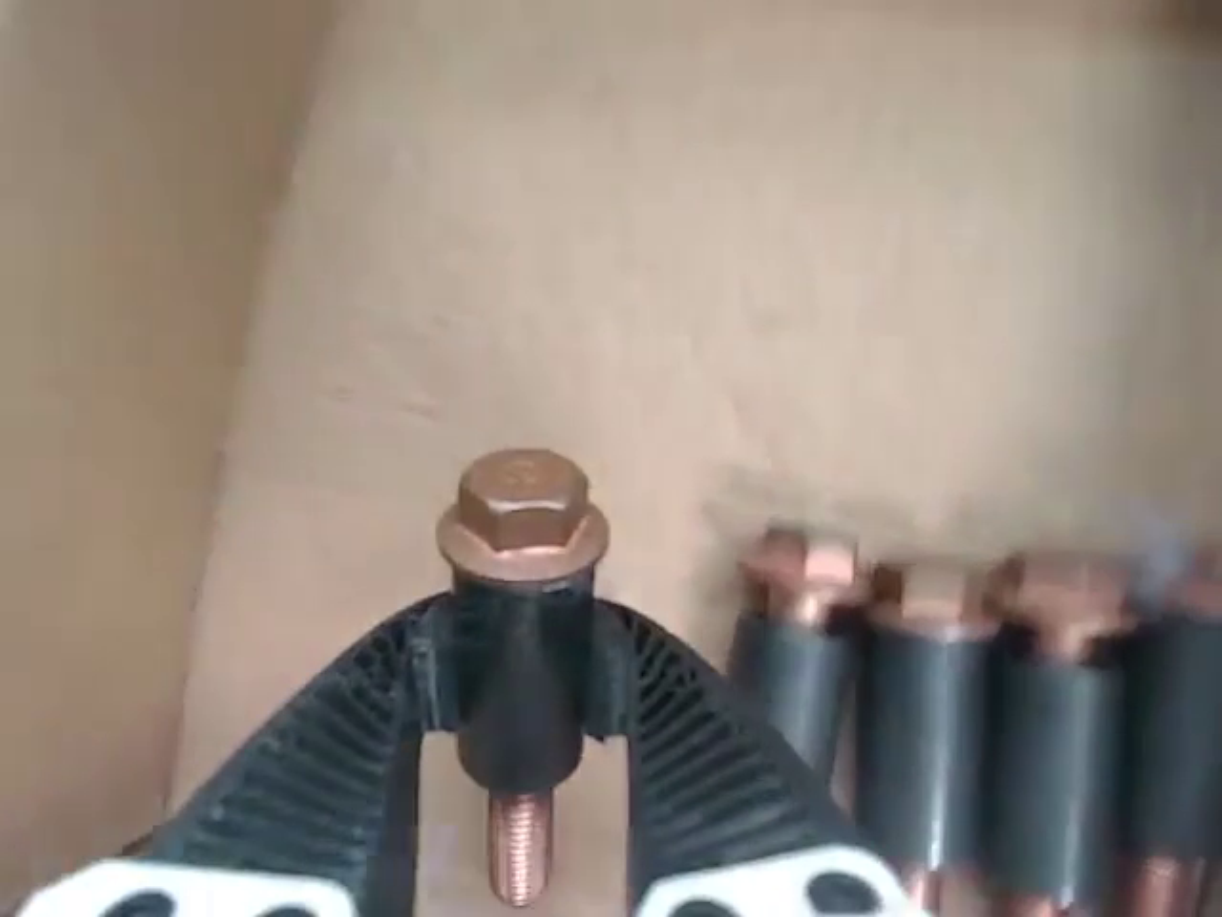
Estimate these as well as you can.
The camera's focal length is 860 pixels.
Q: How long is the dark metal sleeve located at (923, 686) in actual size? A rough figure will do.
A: 35 mm
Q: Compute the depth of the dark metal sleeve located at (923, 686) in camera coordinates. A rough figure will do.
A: 135 mm
